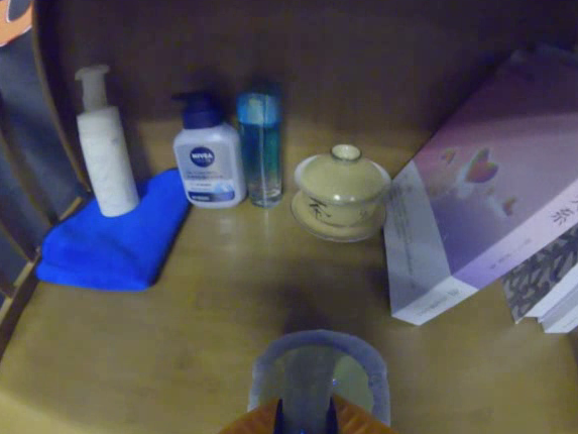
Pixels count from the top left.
[request] Can you tell how far the spot at pixel x=328, y=314 is from the camera? Give it in inches.
[reply] about 9.0 in
[request] Can you tell how far the blue cap at pixel x=200, y=114 is from the camera? Give it in inches.
[reply] about 10.3 in
[request] Can you tell how far the saucer at pixel x=343, y=234 is from the camera? Give it in inches.
[reply] about 11.1 in
[request] Can you tell how far the spot at pixel x=517, y=297 is from the camera? Give it in inches.
[reply] about 8.7 in
[request] Can you tell how far the white pump bottle at pixel x=106, y=147 is from the camera? Give it in inches.
[reply] about 10.6 in
